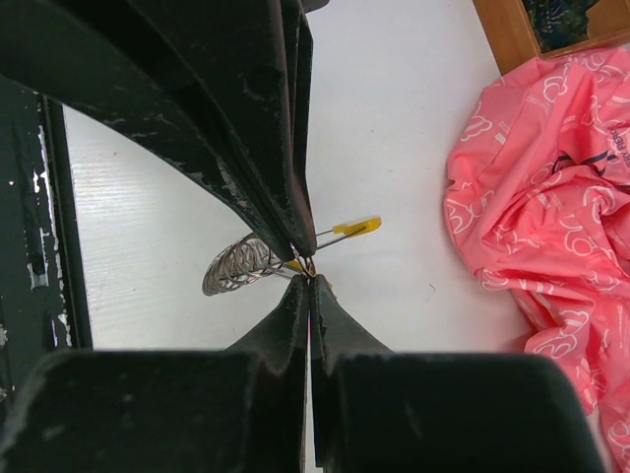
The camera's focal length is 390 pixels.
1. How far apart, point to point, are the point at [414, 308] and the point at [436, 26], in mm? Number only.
307
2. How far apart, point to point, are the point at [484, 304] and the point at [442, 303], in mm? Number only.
53
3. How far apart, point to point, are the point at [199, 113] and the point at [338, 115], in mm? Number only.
305
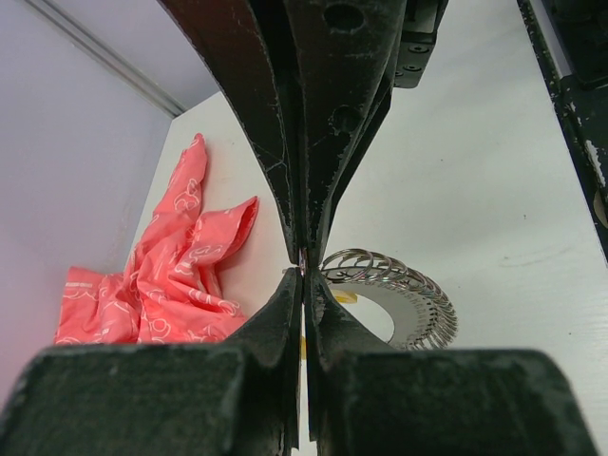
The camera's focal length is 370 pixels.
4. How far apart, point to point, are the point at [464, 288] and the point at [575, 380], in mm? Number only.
98
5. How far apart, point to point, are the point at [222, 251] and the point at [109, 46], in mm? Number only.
606
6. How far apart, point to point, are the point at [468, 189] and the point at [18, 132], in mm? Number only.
705
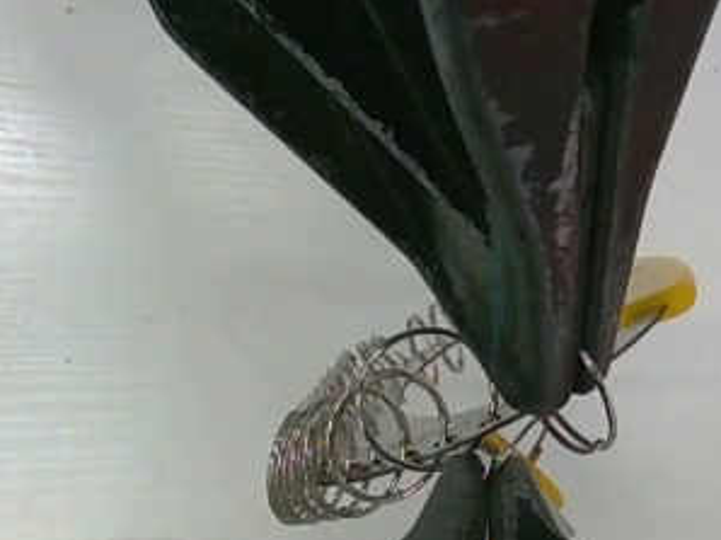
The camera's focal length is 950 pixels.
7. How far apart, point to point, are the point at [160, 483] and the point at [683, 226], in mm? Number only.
211
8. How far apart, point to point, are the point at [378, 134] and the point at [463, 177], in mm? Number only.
11
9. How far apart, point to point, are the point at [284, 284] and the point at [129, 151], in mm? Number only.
64
